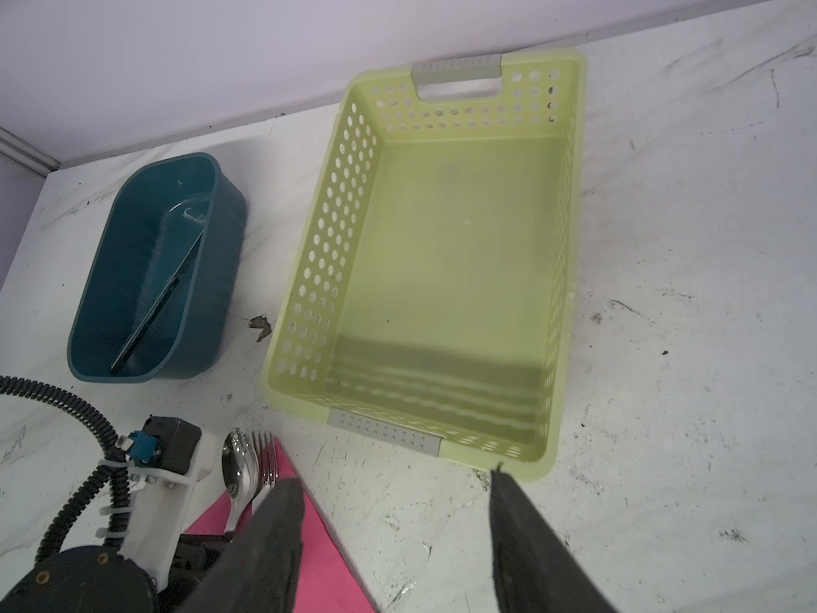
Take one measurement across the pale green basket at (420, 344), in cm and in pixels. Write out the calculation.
Actual span ≈ 29.5 cm
Opposite edges: (400, 443), (514, 53)
Apparent span = sqrt((514 - 400)^2 + (443 - 53)^2) = 406 px
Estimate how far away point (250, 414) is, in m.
0.383
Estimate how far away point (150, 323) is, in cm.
45.8
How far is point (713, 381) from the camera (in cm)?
26.6
